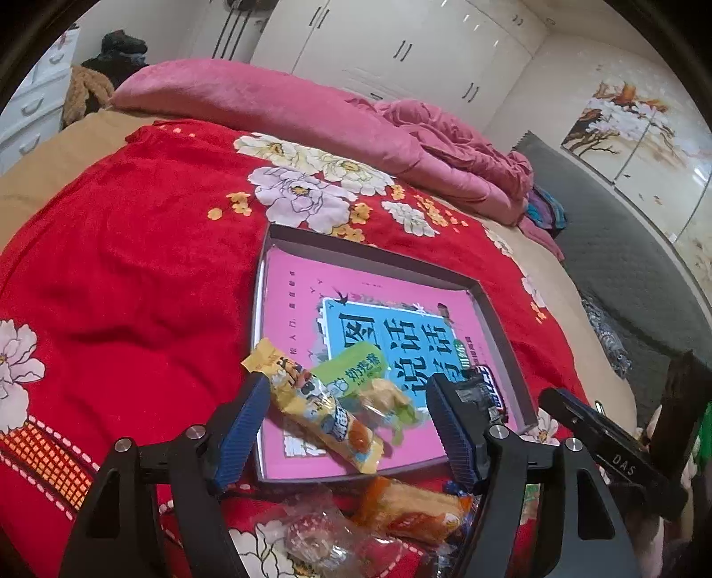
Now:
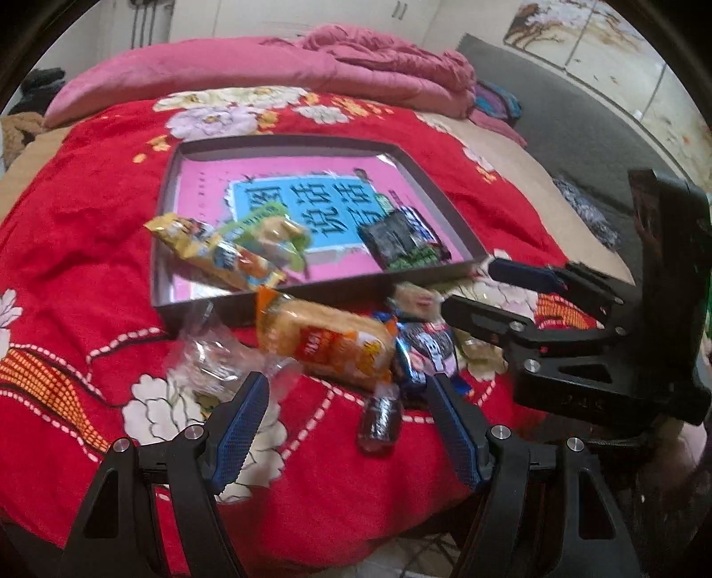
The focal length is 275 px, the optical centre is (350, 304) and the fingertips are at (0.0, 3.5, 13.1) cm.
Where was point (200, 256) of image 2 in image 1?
[305, 417]
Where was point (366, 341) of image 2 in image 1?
[449, 520]
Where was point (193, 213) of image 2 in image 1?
[284, 334]
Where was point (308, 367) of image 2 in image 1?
[393, 532]
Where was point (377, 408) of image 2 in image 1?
[437, 563]
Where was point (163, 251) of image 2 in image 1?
[260, 399]
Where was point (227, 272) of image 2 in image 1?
[331, 438]
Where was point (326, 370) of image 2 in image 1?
[405, 533]
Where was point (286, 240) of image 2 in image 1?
[393, 412]
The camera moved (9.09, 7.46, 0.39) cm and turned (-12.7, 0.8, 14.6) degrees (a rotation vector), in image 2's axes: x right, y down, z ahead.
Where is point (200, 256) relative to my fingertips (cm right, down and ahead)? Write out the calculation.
Same point in image 1: (305, 417)
Lens distortion: too large to triangulate
Depth ≈ 17.3 cm
Right of the camera ≈ -10.7 cm
Down from the camera ≈ -3.5 cm
From the fingertips = (right, down, depth) - fingertips = (-10.7, -3.5, 17.3) - (0.0, 3.5, 13.1) = (-10.7, -7.0, 4.2) cm
Is that point where the fingertips would close? no
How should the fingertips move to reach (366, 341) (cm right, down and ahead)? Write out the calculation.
Same point in image 1: (449, 520)
Lens distortion: too large to triangulate
Depth ≈ 16.8 cm
Right of the camera = (x - centre x) * depth / focal length = (366 - 350) * 16.8 / 275 = 1.0 cm
Down from the camera = (y - centre y) * depth / focal length = (341 - 304) * 16.8 / 275 = 2.3 cm
From the fingertips = (right, down, depth) - fingertips = (1.0, 2.3, 16.8) - (0.0, 3.5, 13.1) = (1.0, -1.2, 3.7) cm
Is that point where the fingertips would close? no
